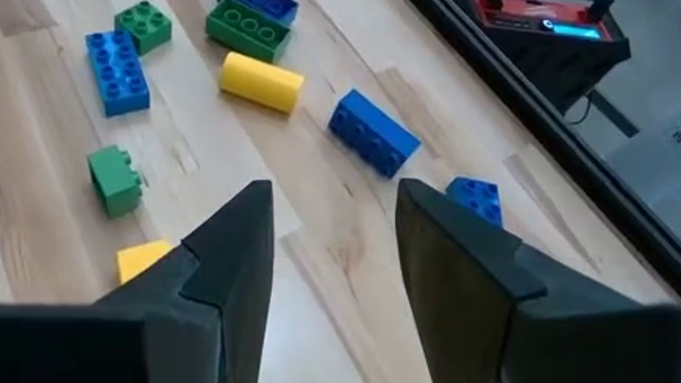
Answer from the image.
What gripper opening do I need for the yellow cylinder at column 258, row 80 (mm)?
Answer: 31 mm
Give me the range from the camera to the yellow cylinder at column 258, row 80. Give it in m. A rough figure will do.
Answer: 0.38 m
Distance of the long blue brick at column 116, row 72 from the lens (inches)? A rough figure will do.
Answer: 14 in
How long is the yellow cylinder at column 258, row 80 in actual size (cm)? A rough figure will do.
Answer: 6 cm
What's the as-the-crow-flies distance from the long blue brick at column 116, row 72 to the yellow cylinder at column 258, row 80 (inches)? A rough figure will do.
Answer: 4 in
